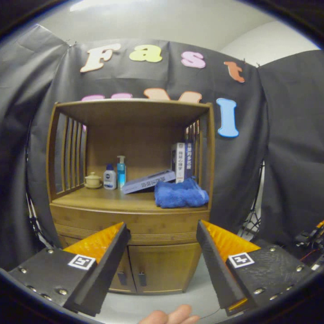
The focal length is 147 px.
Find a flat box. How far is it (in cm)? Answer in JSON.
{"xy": [147, 182], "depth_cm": 65.1}
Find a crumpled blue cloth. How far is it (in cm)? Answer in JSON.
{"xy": [180, 193], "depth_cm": 45.6}
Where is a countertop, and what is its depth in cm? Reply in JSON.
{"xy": [110, 200], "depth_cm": 50.9}
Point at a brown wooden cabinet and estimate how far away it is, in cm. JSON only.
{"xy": [131, 216], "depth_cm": 41.9}
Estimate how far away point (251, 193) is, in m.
1.031
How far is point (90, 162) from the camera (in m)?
0.752
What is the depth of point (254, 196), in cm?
105.5
